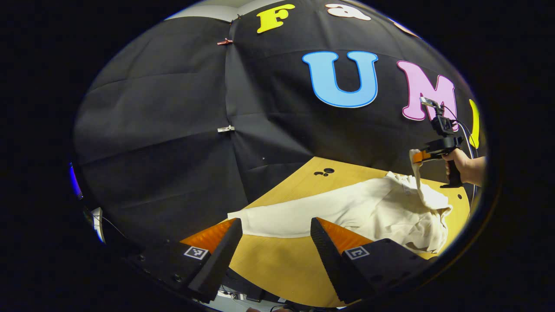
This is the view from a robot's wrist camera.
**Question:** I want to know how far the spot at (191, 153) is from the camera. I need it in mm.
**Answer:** 572

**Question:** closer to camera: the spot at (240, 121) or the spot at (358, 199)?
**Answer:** spot at (358, 199)

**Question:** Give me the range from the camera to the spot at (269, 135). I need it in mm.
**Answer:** 769

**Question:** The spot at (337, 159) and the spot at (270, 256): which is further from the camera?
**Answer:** spot at (337, 159)

